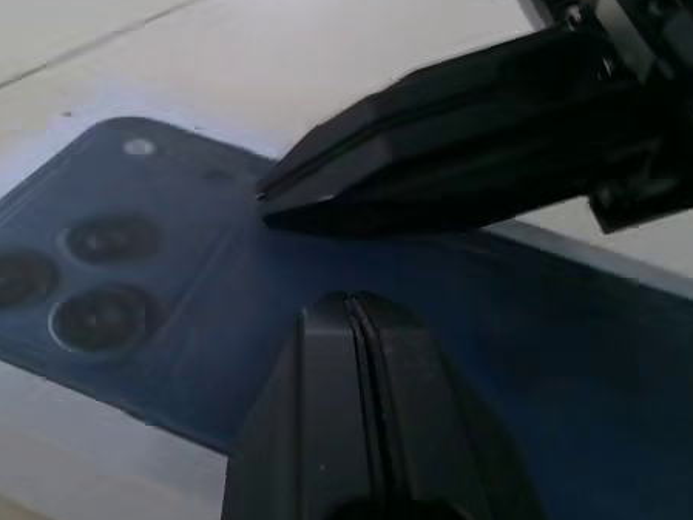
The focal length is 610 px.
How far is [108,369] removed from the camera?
95 mm

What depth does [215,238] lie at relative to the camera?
12.2cm

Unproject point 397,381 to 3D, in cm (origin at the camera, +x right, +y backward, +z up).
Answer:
(0.6, -6.9, -1.4)

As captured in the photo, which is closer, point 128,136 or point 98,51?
point 128,136

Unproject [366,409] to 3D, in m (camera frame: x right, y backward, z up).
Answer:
(0.002, -0.066, -0.016)

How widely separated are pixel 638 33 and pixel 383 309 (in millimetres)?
64

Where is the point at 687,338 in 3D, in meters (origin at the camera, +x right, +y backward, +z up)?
(0.072, -0.135, -0.017)

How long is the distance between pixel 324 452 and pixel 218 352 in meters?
0.047

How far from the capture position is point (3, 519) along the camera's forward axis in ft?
0.294

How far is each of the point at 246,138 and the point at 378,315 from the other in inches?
3.39

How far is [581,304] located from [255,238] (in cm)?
7.1

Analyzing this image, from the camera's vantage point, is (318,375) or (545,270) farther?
(545,270)

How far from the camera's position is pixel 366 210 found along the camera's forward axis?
11.6 centimetres

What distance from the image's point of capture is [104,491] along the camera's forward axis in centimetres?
8.8

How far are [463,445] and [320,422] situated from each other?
15 millimetres

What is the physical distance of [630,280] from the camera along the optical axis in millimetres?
145

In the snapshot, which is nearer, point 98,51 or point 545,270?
point 545,270

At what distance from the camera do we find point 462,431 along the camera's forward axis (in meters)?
0.065

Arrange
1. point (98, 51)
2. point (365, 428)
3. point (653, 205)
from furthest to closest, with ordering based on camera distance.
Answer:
point (98, 51) > point (653, 205) > point (365, 428)

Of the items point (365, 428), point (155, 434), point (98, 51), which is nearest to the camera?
point (365, 428)

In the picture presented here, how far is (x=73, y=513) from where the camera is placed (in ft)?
0.292

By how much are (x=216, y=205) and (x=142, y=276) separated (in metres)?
0.026

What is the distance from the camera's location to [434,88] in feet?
0.369
